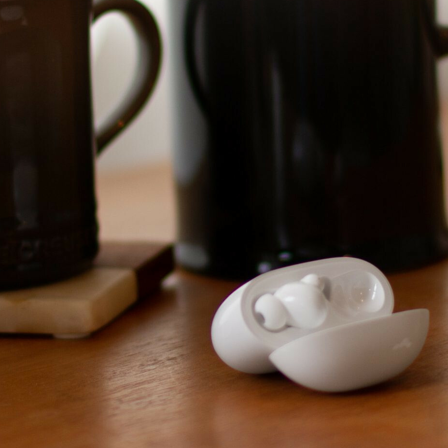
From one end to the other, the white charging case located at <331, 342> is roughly 6.4 cm.
